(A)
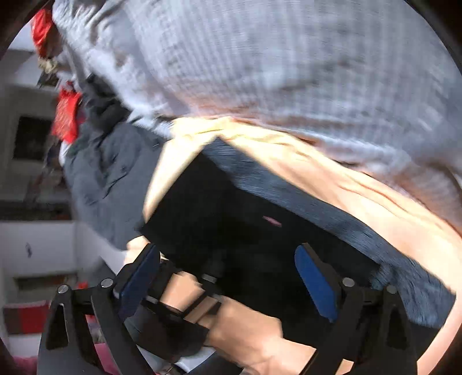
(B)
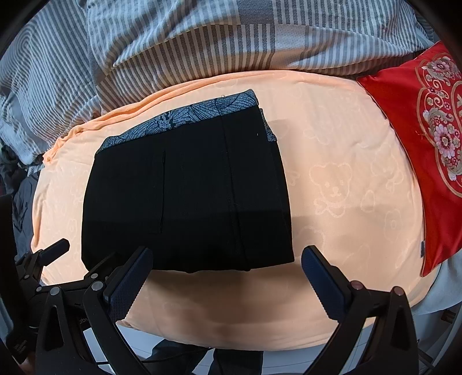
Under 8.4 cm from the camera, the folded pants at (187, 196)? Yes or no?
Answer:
no
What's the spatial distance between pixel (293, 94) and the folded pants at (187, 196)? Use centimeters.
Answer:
25.5
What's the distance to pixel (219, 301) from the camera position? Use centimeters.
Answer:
20.2
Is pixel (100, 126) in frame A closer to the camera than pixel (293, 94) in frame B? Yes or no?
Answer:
no
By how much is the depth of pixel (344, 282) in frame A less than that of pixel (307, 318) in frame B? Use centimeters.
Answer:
10.9
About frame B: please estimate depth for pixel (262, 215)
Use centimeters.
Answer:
14.8
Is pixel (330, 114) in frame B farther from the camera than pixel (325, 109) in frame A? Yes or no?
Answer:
yes
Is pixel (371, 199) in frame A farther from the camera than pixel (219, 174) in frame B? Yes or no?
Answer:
yes
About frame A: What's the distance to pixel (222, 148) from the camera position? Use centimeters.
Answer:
28.8
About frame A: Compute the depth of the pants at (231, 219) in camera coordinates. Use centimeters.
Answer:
27.3
